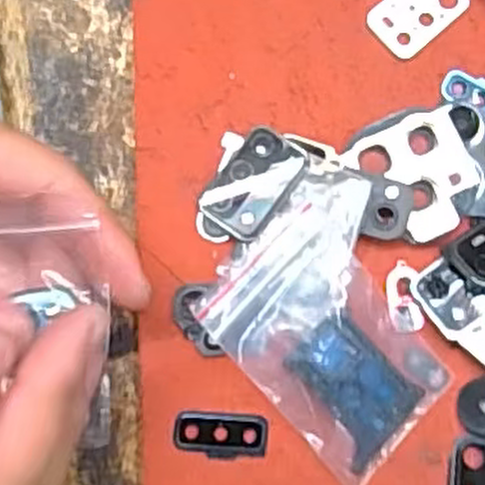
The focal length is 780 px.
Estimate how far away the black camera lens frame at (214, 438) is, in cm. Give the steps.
Endpoints: (172, 433), (268, 440)
Physical size ≈ 3.1 cm
Size in the image = sqrt((268 - 172)^2 + (440 - 433)^2) = 96 px
Distance = focal length * physical size / size in the image = 780 * 3.1 / 96 = 25.2 cm
